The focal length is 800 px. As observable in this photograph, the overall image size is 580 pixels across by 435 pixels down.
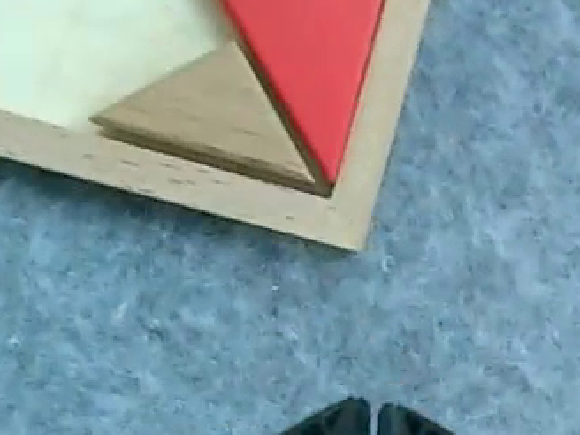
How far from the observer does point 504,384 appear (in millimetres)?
174

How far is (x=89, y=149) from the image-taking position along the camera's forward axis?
17.5cm

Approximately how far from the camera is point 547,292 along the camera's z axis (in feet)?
0.574

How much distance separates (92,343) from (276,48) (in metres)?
0.075

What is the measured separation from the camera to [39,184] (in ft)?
0.603

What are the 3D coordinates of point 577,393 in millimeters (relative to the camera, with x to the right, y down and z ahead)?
(65, 40, 173)

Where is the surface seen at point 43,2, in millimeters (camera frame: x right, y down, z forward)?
(-50, -44, 179)

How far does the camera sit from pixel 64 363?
0.593ft

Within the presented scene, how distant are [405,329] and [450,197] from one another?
32 millimetres

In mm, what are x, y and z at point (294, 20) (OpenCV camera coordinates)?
(1, -41, 172)

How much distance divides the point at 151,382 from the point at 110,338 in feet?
0.043

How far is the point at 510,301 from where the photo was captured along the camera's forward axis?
175 mm

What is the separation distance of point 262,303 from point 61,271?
0.043 m

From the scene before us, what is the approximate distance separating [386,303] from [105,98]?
0.074 m

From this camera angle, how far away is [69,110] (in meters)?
0.178

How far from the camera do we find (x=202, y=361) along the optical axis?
0.587ft

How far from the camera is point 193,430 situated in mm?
178

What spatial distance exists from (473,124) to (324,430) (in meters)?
0.089
